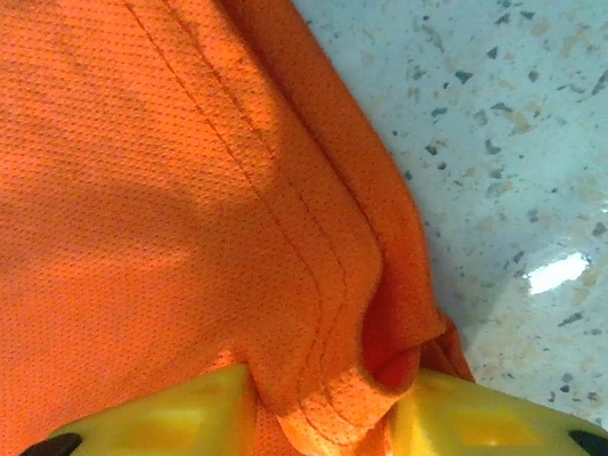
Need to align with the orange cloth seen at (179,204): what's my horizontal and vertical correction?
Left 0.029 metres, then up 0.034 metres.

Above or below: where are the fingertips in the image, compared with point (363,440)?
Above.

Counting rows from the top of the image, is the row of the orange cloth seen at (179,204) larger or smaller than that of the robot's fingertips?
Smaller.

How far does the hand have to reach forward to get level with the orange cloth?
0.016 metres.

